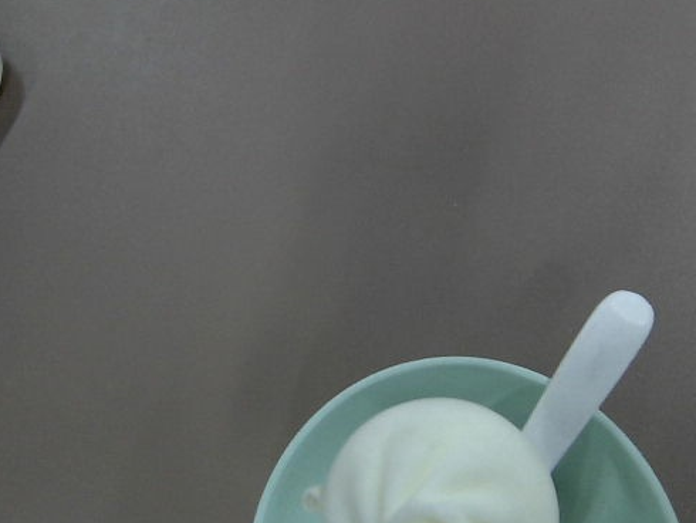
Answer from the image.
How far back is the spot at (510, 94) relative to the spot at (655, 431), as seen by the camera in inches? 2.6 inches.
What's the distance from my viewpoint to the spot at (293, 216) in inches? 12.5 inches.
Depth reading at the spot at (188, 208) in inches? 13.1 inches.
distance from camera to the spot at (416, 270) in inches? 11.5 inches.
